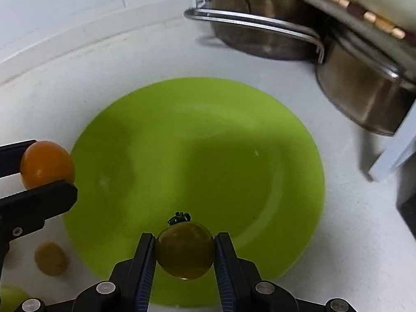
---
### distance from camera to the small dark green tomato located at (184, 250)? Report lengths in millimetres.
107 mm

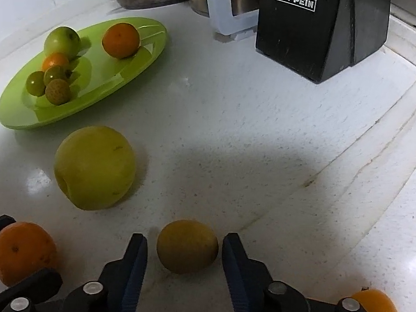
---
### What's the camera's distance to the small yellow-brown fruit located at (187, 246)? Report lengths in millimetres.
110 mm

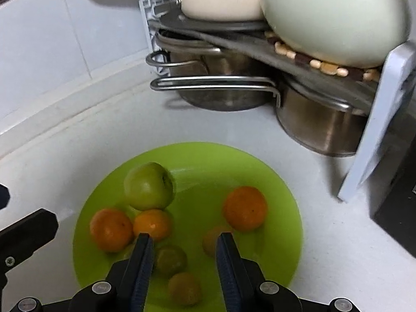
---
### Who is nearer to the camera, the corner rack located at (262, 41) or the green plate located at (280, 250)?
The green plate

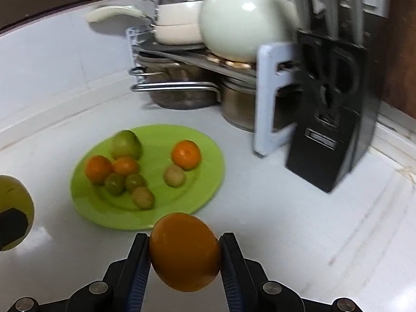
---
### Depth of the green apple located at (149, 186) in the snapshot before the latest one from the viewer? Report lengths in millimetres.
235 mm

